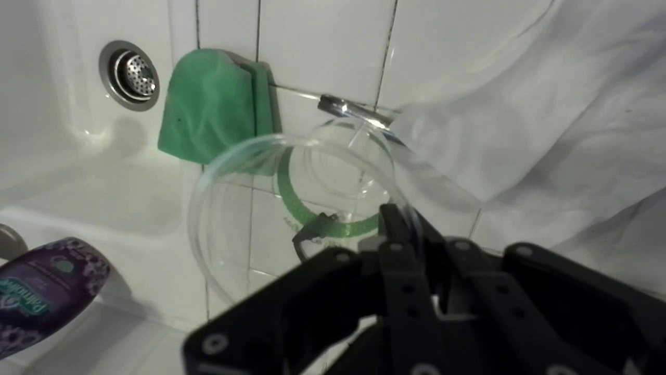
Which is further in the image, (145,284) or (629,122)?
(145,284)

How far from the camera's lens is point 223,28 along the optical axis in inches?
13.14

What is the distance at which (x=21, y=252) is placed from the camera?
561 mm

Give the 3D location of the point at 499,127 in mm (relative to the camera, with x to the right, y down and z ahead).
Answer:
(126, -46, 291)

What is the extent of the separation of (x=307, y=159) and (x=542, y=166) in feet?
0.619

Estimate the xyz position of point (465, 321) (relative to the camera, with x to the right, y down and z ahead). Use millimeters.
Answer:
(32, 33, 94)

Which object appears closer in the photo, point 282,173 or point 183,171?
point 282,173

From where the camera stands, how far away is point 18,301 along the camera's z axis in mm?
424

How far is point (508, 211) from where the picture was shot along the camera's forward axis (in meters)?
0.316

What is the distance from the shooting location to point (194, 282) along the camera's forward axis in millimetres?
494

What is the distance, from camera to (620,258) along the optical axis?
0.328 metres

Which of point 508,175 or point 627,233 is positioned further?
point 627,233

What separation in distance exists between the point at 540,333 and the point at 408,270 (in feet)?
0.123

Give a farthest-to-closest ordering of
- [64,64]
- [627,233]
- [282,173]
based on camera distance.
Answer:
[64,64]
[627,233]
[282,173]

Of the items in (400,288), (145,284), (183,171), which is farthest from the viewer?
(145,284)

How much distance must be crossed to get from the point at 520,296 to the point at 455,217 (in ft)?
0.883

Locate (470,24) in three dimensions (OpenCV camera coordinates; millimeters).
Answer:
(101, -122, 284)

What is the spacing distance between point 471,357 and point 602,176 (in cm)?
27.3

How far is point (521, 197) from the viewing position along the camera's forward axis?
1.017ft

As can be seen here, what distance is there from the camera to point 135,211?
0.537 metres

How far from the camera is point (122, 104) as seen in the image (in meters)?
0.657

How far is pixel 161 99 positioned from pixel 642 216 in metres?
0.650

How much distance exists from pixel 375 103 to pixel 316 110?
0.054 m
